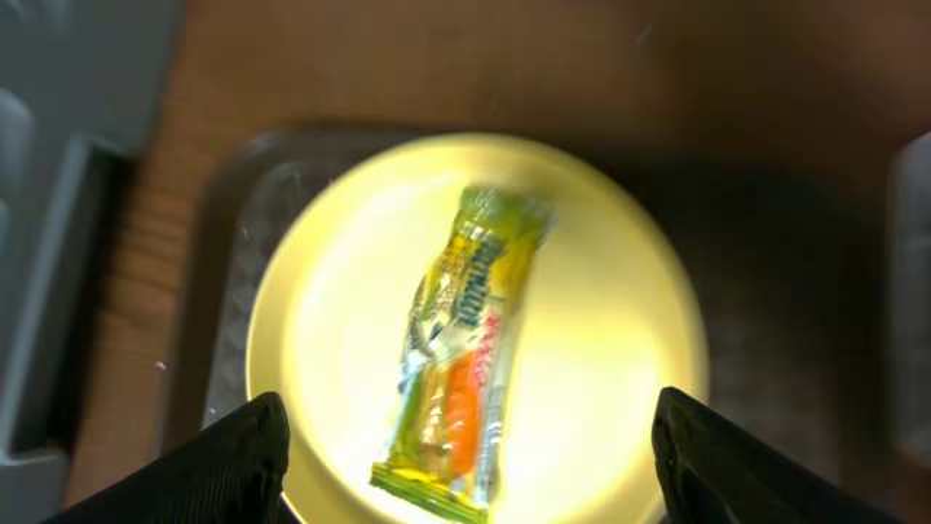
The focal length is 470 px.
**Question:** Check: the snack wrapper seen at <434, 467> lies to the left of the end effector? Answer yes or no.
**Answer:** Yes.

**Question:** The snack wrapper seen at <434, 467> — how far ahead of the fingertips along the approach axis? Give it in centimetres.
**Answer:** 7.2 cm.

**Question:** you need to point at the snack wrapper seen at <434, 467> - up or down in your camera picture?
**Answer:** Down.

